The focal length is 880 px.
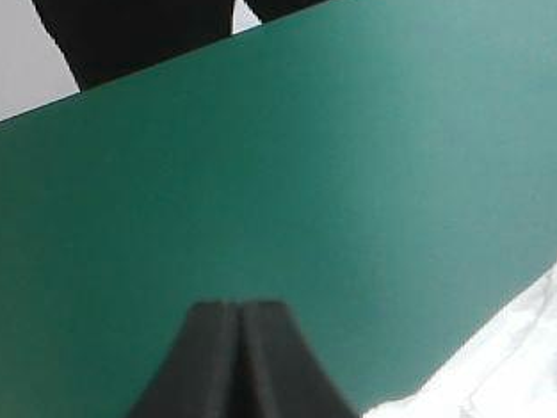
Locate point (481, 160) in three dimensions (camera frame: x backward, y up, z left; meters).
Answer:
(-0.657, 0.036, -0.149)

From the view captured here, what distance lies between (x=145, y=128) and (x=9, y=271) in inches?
6.36

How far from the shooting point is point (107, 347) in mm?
622

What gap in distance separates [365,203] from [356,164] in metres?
0.039

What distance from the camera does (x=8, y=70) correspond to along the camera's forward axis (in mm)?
2033

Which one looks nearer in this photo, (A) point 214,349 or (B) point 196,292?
(A) point 214,349

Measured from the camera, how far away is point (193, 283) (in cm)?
64.0

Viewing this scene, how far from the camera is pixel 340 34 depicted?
0.766 m

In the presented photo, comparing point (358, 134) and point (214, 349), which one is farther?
point (358, 134)

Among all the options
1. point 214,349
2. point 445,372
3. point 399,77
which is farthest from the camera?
point 399,77

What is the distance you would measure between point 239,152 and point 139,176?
8.3 centimetres

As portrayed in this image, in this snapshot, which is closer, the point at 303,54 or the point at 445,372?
the point at 445,372

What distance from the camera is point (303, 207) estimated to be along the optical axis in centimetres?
66.2

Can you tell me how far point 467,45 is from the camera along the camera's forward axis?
729mm

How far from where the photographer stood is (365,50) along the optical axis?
74.8 centimetres

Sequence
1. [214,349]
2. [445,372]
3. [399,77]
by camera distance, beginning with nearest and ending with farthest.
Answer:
[214,349], [445,372], [399,77]

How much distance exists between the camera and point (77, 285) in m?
0.657

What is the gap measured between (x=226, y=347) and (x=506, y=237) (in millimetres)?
539

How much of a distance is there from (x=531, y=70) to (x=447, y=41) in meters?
0.074

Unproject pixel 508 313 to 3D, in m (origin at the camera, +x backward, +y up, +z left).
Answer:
(-0.574, -0.065, -0.144)

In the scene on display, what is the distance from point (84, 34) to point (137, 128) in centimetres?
17.3

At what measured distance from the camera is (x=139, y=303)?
63.8 cm

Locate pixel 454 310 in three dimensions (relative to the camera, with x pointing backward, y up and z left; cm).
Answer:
(-59.0, -6.5, -11.5)
